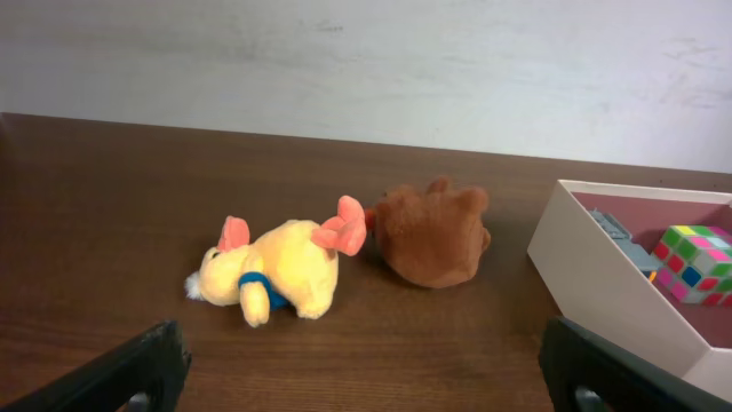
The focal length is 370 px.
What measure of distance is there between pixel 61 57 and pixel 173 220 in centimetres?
38.2

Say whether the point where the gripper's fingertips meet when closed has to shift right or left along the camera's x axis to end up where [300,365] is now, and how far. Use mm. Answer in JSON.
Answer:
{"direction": "left", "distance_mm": 49}

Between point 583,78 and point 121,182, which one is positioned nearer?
point 121,182

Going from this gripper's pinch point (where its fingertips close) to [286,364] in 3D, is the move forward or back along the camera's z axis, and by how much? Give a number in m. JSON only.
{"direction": "forward", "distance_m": 0.177}

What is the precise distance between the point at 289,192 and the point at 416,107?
10.56 inches

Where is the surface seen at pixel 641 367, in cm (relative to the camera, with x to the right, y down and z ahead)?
(4.9, 2.9, 6.7)

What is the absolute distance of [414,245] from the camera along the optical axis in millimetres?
331

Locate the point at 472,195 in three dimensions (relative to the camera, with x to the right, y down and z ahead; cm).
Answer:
(9.3, -1.1, 33.1)

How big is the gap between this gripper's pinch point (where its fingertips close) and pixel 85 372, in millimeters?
58

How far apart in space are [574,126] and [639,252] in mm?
383

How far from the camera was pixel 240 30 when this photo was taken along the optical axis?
1.781ft

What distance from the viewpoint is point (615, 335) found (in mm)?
273

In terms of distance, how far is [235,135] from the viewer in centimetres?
61.1

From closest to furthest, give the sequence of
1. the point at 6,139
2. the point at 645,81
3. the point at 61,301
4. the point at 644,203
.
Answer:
1. the point at 61,301
2. the point at 644,203
3. the point at 6,139
4. the point at 645,81

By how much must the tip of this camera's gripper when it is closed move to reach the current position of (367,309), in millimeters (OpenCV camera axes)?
(1, 55, 229)

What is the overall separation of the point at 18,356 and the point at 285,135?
449 millimetres

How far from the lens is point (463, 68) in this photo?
1.888ft

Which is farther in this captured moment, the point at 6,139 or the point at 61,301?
the point at 6,139

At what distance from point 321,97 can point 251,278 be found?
15.52 inches

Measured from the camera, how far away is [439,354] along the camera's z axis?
0.958ft

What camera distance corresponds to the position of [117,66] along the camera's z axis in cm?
56.6

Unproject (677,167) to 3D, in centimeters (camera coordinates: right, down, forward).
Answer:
(56.6, -7.3, 67.2)

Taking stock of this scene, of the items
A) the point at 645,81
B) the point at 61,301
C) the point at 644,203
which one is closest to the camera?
the point at 61,301

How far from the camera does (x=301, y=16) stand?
1.755 feet

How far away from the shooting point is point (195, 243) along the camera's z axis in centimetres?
37.4

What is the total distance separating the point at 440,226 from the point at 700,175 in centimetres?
62.8
